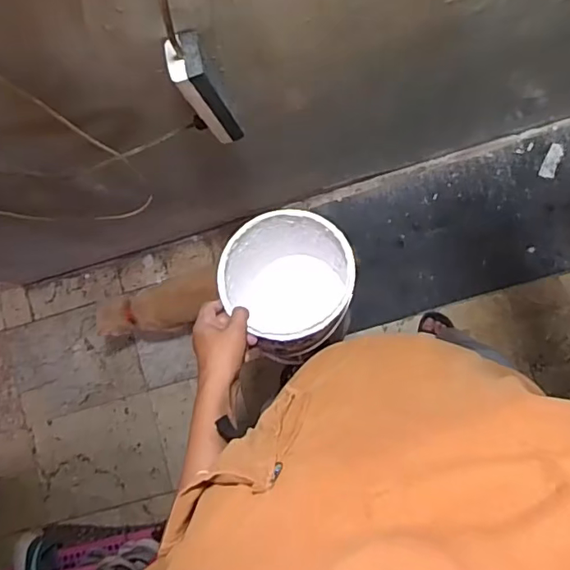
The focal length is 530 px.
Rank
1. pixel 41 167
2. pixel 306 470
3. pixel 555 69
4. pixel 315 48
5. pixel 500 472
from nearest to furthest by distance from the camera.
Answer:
pixel 500 472 < pixel 306 470 < pixel 315 48 < pixel 41 167 < pixel 555 69

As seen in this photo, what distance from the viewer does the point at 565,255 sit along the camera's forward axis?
4.856ft

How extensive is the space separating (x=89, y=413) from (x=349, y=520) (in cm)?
164.6

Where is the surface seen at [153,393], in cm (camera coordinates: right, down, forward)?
(-42.5, 35.0, 173.4)

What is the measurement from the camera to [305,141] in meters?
1.295

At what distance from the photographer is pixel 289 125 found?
1.235m

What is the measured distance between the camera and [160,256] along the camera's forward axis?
66.27 inches

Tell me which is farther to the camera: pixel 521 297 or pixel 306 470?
pixel 521 297

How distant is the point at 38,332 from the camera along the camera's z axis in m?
1.841

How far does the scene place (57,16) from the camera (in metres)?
0.555

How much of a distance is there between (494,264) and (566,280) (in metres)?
0.195

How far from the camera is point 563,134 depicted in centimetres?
147.6

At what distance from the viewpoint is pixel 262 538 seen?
317 mm

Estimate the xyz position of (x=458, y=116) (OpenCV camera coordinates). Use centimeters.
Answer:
(45.8, -44.5, 141.0)

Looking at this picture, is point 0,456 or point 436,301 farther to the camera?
point 0,456

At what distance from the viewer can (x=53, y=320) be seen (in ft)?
5.889

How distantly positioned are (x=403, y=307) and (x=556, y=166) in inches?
22.59

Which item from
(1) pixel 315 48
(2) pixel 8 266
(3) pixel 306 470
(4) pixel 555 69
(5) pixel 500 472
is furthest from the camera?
(2) pixel 8 266

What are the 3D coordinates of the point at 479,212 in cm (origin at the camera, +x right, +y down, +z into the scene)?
(55.5, -20.8, 152.7)

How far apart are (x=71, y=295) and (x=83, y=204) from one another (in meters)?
0.750

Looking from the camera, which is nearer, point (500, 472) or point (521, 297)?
point (500, 472)

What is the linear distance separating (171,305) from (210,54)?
0.862 metres

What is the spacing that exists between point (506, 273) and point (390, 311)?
34.3 centimetres
